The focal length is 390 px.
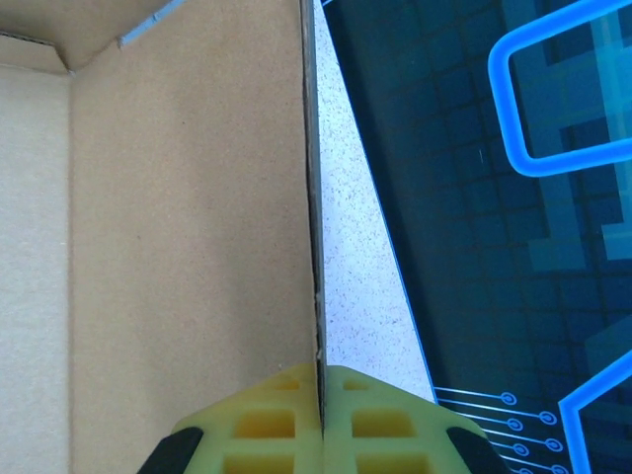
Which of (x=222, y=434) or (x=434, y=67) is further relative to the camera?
(x=434, y=67)

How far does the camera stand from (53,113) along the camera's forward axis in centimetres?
21.9

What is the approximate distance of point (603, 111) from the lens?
318mm

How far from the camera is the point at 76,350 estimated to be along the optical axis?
0.214m

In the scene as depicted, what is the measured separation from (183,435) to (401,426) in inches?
1.50

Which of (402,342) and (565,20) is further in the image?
(402,342)

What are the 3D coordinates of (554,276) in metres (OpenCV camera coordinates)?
(0.237, 0.035, 0.383)

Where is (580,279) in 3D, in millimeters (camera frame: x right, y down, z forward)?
(254, 38, 370)

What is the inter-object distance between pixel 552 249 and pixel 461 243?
89 millimetres

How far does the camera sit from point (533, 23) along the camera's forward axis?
32.6 centimetres

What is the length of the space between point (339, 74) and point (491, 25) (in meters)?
0.155

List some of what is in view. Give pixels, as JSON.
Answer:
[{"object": "upright cardboard panel", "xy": [178, 247]}]

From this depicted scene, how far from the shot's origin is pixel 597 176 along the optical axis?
0.334 meters

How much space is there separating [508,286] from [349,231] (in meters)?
0.183

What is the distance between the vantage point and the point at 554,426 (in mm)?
436

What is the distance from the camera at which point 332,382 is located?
0.262 ft

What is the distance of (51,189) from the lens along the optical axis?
8.52 inches

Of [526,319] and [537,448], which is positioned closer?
[526,319]
